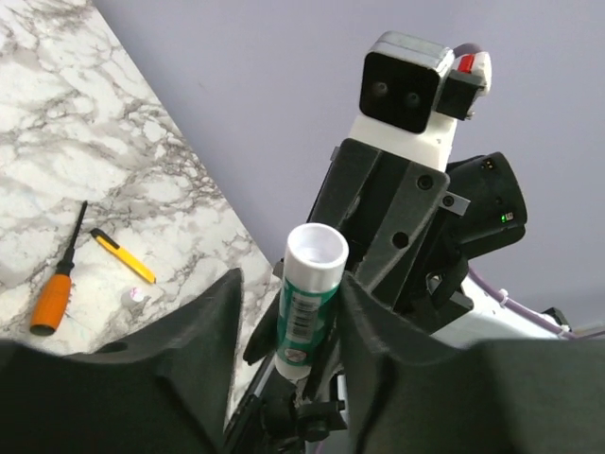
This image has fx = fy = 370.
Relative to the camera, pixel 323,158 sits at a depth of 70.8 centimetres.
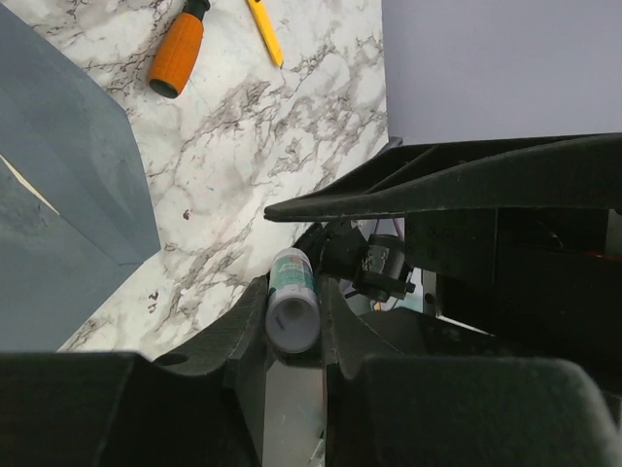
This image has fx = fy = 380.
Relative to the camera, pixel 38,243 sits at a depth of 25.3 centimetres.
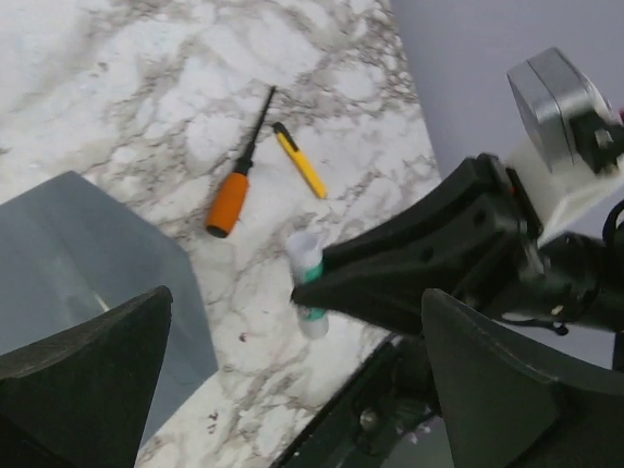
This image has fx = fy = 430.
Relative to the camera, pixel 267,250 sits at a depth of 46.4 centimetres.
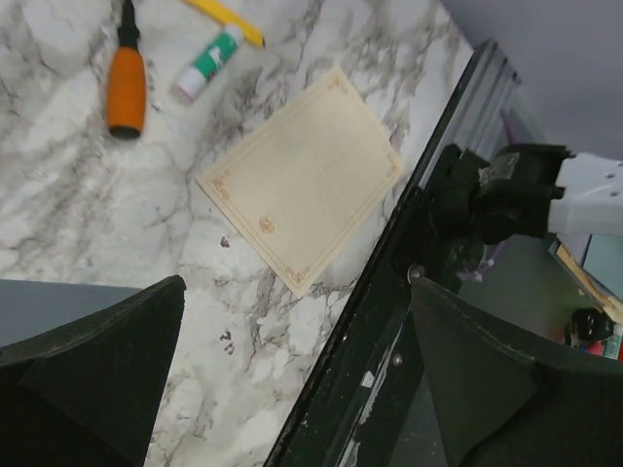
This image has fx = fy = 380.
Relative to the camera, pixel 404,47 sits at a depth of 47.7 centimetres.
